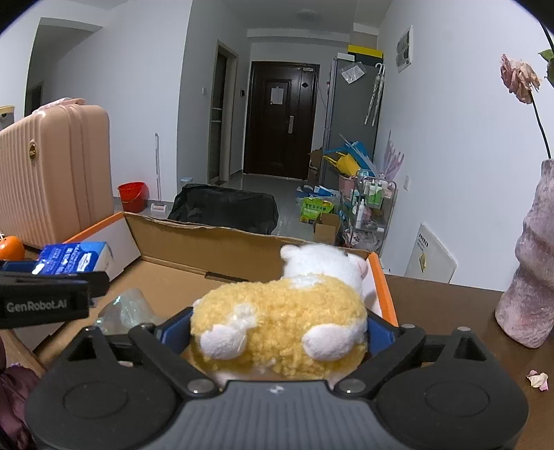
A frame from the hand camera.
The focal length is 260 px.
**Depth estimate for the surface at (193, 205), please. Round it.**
Relative to the camera, the surface at (193, 205) sits at a depth of 113 cm.

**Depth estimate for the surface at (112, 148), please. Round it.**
Relative to the camera, the surface at (112, 148) sits at a depth of 240 cm.

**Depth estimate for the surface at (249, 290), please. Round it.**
Relative to the camera, the surface at (249, 290) sits at a depth of 12 cm.

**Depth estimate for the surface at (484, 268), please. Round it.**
Relative to the camera, the surface at (484, 268) sits at a depth of 60 cm.

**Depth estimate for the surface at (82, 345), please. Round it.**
Relative to the camera, the surface at (82, 345) sits at a depth of 7 cm.

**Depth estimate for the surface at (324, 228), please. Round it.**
Relative to the camera, the surface at (324, 228) sits at a depth of 190 cm.

